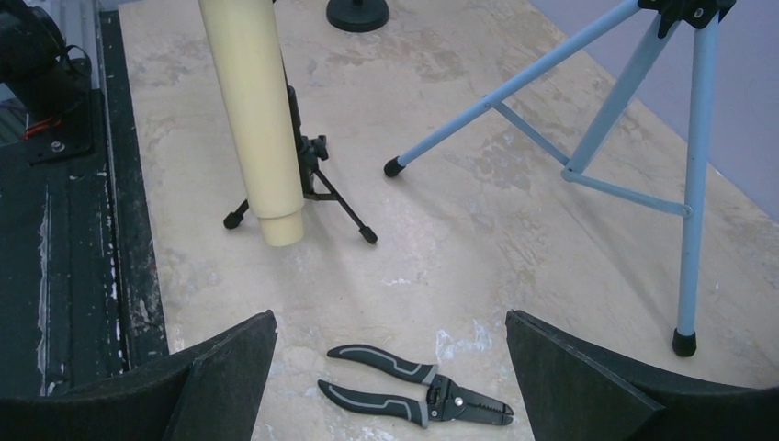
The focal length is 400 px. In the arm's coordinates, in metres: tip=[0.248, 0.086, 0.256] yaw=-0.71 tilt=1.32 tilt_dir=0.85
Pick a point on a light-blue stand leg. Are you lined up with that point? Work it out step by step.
Light-blue stand leg: at (705, 59)
Going straight down, the gripper lands at: (380, 421)
Gap right in the picture ≈ 0.233 m
Gap up in the picture ≈ 0.209 m
Picture right, in the arm's axes = (cos(yaw), sin(yaw)) = (cos(-0.71), sin(-0.71)) = (0.758, -0.652)
Picture up, in the arm's axes = (-sin(yaw), cos(yaw)) = (0.652, 0.758)
Move = gap right × picture right + gap up × picture up = 0.233 × (0.758, -0.652) + 0.209 × (0.652, 0.758) = (0.313, 0.007) m
New position = tip + move = (0.248, 0.086) + (0.313, 0.007) = (0.561, 0.093) m
Length of the move = √(0.313² + 0.007²) = 0.313 m
Lined up (within 0.02 m)? 0.313 ≥ 0.02, so no
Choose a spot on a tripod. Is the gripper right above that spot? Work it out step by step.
Tripod: at (312, 147)
Going straight down, the gripper lands at: (380, 421)
Gap right in the picture ≈ -0.073 m
Gap up in the picture ≈ 0.241 m
Picture right, in the arm's axes = (cos(yaw), sin(yaw)) = (cos(-0.71), sin(-0.71)) = (0.758, -0.652)
Picture up, in the arm's axes = (-sin(yaw), cos(yaw)) = (0.652, 0.758)
Move = gap right × picture right + gap up × picture up = -0.073 × (0.758, -0.652) + 0.241 × (0.652, 0.758) = (0.102, 0.230) m
New position = tip + move = (0.248, 0.086) + (0.102, 0.230) = (0.350, 0.316) m
Length of the move = √(0.102² + 0.230²) = 0.252 m
Lined up (within 0.02 m)? 0.252 ≥ 0.02, so no
